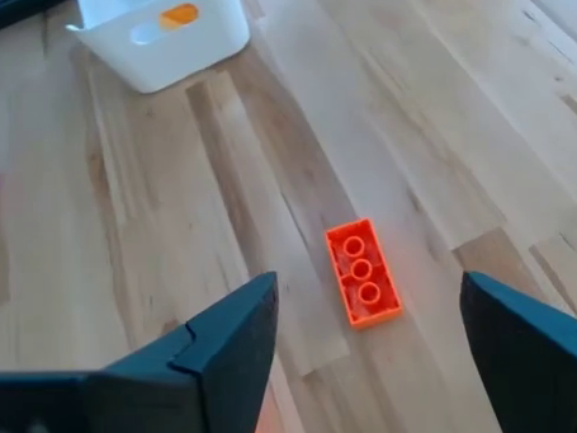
Question: Estimate how far from the lens the point at (232, 26) is. Tell me briefly.
Answer: Maybe 372 millimetres.

Question: Straight-line distance, the point at (559, 159) to the orange block seen at (362, 271)? Tell me briefly.
Answer: Around 162 millimetres, point to point.

Question: Compared with the point at (358, 126), is the orange block seen at (362, 271) farther from the camera?
Answer: No.

Question: Next: the point at (408, 141) or the point at (37, 84), which is closer to the camera? Tell me briefly.
Answer: The point at (408, 141) sits closer.

Question: What distance is the point at (397, 326) from the camera at? Tell me briefly.
Answer: It's roughly 251 millimetres from the lens.

Question: Depth of the point at (18, 144) from the viewer? Tell me briefly.
Answer: 418 millimetres.

